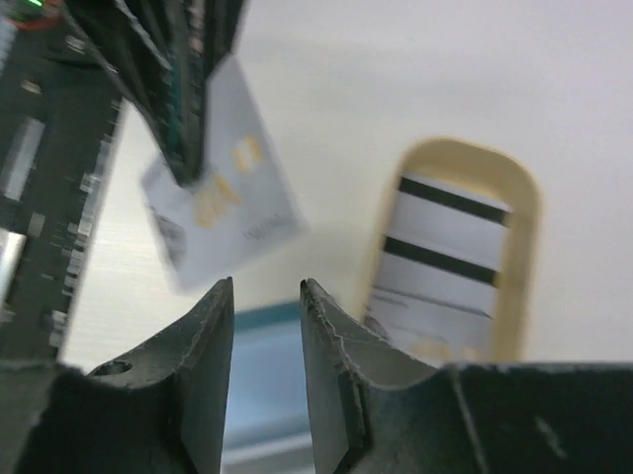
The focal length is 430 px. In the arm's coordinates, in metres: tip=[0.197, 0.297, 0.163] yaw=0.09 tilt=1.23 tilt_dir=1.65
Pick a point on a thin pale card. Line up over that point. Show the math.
Thin pale card: at (230, 217)
Where the gripper would land: (260, 337)
Error right in the image ≈ -0.012 m
Error up in the image ≈ 0.019 m
Image right, in the arm's axes = (cos(yaw), sin(yaw)) = (cos(0.09), sin(0.09)) = (0.996, 0.090)
Image up, in the arm's axes = (-sin(yaw), cos(yaw)) = (-0.090, 0.996)
Move = error right * image right + error up * image up = -0.012 * (0.996, 0.090) + 0.019 * (-0.090, 0.996) = (-0.014, 0.018) m
New position = tip + move = (0.197, 0.297) + (-0.014, 0.018) = (0.183, 0.315) m
Length of the move = sqrt((-0.014)^2 + 0.018^2) = 0.023 m
Lined up already (within 0.02 m)? 0.023 >= 0.02, so no
